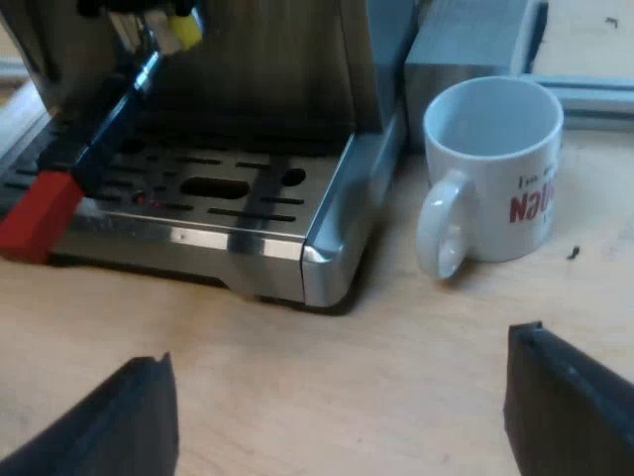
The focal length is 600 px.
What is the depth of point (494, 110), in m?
0.403
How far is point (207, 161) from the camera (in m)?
0.457
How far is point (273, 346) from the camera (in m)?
0.404
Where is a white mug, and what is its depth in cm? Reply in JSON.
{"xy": [495, 174], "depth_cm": 35.1}
